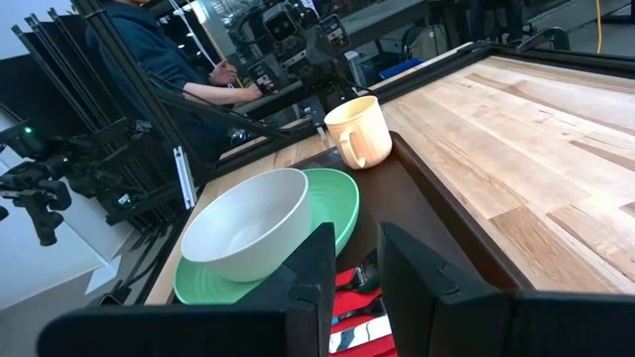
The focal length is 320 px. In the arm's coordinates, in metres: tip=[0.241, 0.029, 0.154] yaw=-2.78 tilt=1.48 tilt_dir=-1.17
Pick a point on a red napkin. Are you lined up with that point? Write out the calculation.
Red napkin: pixel (351, 300)
Going straight down, the gripper lands: below the image
Error right in the image ≈ -0.057 m
Error up in the image ≈ 0.125 m
Image right, in the arm's axes = (cos(yaw), sin(yaw)) = (cos(-2.78), sin(-2.78)) = (-0.935, -0.354)
Image up, in the arm's axes = (-sin(yaw), cos(yaw)) = (0.354, -0.935)
Move = error right × image right + error up × image up = -0.057 × (-0.935, -0.354) + 0.125 × (0.354, -0.935) = (0.098, -0.097) m
Target = tip + move = (0.241, 0.029) + (0.098, -0.097) = (0.339, -0.068) m
Distance to move = √(0.098² + (-0.097)²) = 0.138 m
Lined up (within 0.02 m)? 0.138 ≥ 0.02, so no
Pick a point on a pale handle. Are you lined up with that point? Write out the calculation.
Pale handle: pixel (353, 162)
Going straight down, the gripper lands: below the image
Error right in the image ≈ -0.022 m
Error up in the image ≈ 0.335 m
Image right, in the arm's axes = (cos(yaw), sin(yaw)) = (cos(-2.78), sin(-2.78)) = (-0.935, -0.354)
Image up, in the arm's axes = (-sin(yaw), cos(yaw)) = (0.354, -0.935)
Move = error right × image right + error up × image up = -0.022 × (-0.935, -0.354) + 0.335 × (0.354, -0.935) = (0.139, -0.305) m
Target = tip + move = (0.241, 0.029) + (0.139, -0.305) = (0.380, -0.276) m
Distance to move = √(0.139² + (-0.305)²) = 0.335 m
Lined up (within 0.02 m)? 0.335 ≥ 0.02, so no
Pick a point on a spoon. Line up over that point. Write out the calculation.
Spoon: pixel (362, 284)
Going straight down, the gripper lands: below the image
Error right in the image ≈ -0.044 m
Error up in the image ≈ 0.138 m
Image right, in the arm's axes = (cos(yaw), sin(yaw)) = (cos(-2.78), sin(-2.78)) = (-0.935, -0.354)
Image up, in the arm's axes = (-sin(yaw), cos(yaw)) = (0.354, -0.935)
Move = error right × image right + error up × image up = -0.044 × (-0.935, -0.354) + 0.138 × (0.354, -0.935) = (0.090, -0.113) m
Target = tip + move = (0.241, 0.029) + (0.090, -0.113) = (0.331, -0.084) m
Distance to move = √(0.090² + (-0.113)²) = 0.144 m
Already lined up (within 0.02 m)? 0.144 ≥ 0.02, so no
